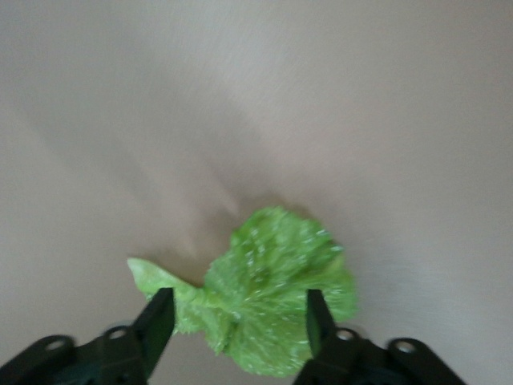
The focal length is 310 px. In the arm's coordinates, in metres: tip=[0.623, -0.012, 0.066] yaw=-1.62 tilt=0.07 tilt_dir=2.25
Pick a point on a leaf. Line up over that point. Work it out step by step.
Leaf: pixel (276, 293)
Going straight down, the gripper lands at: (249, 269)
Error right in the picture ~ 0.019 m
Error up in the picture ~ -0.019 m
Picture right, in the arm's axes = (cos(yaw), sin(yaw)) = (cos(-1.62), sin(-1.62)) = (-0.049, -0.999)
Picture up, in the arm's axes = (-sin(yaw), cos(yaw)) = (0.999, -0.049)
Move = error right * picture right + error up * picture up = 0.019 * (-0.049, -0.999) + (-0.019) * (0.999, -0.049) = (-0.020, -0.018) m
Target = tip + move = (0.623, -0.012) + (-0.020, -0.018) = (0.603, -0.030) m
Distance to move = sqrt((-0.020)**2 + (-0.018)**2) = 0.027 m
Lined up to begin with (within 0.02 m)? 0.027 >= 0.02, so no
